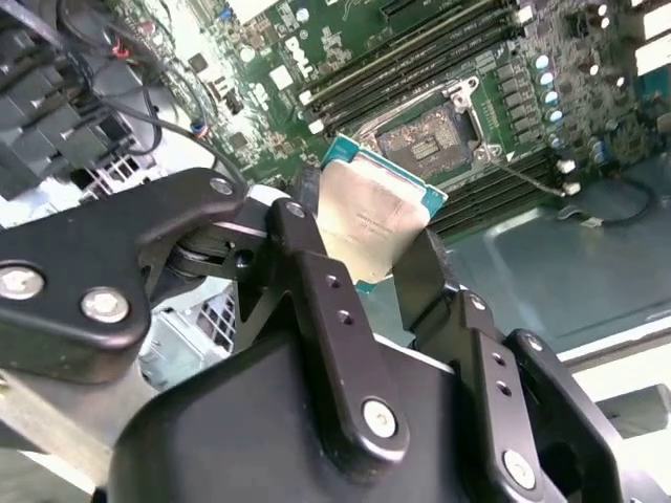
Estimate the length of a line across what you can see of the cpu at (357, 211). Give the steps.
Real span ≈ 3.8 cm
Opposite edges: (318, 188), (409, 243)
Span in pixels = √((409 - 318)² + (243 - 188)²) = 106 px
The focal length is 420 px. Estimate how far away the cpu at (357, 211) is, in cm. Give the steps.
Distance from the camera = focal length × real span / span in pixels = 420 × 3.8 / 106 = 15.1 cm
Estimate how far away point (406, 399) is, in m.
0.078
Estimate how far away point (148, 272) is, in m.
0.087
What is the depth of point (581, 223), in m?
0.308
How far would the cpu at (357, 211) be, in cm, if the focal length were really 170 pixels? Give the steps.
Distance from the camera = focal length × real span / span in pixels = 170 × 3.8 / 106 = 6.1 cm
